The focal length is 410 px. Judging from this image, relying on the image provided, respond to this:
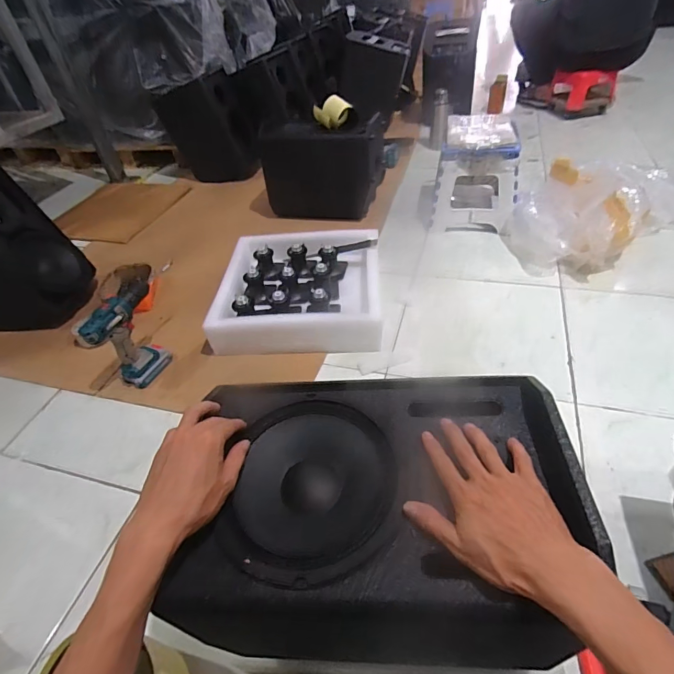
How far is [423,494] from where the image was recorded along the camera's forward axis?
0.39 meters

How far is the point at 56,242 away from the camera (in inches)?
45.38

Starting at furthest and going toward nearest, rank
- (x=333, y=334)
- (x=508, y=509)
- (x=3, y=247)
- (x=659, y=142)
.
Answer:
(x=659, y=142) > (x=3, y=247) > (x=333, y=334) > (x=508, y=509)

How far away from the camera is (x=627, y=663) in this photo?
255mm

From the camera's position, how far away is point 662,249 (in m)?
1.14

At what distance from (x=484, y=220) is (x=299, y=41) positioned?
1410 mm

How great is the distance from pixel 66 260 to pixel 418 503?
4.084 feet

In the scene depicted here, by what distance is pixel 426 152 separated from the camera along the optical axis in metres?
1.76

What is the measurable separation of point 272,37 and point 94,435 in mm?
2284

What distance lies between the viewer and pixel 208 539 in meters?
0.40

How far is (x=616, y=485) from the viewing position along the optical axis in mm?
717

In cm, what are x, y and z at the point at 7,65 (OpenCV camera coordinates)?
(-148.2, -122.1, 183.9)

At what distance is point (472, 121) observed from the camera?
131.5cm

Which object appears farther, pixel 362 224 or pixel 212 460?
pixel 362 224

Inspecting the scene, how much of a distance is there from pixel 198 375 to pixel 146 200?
3.394 ft

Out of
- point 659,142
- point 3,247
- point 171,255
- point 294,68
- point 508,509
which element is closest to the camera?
point 508,509

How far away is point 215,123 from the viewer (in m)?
1.67

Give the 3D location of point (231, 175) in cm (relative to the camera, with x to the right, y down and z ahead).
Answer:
(-47.2, -71.8, 182.3)

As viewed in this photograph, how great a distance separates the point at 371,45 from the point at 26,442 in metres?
1.98

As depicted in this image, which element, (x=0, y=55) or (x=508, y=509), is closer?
(x=508, y=509)

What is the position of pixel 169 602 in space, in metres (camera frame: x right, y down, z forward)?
(-0.155, 0.245, 0.378)

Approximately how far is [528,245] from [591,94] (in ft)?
4.18

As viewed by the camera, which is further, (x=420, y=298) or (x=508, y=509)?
(x=420, y=298)
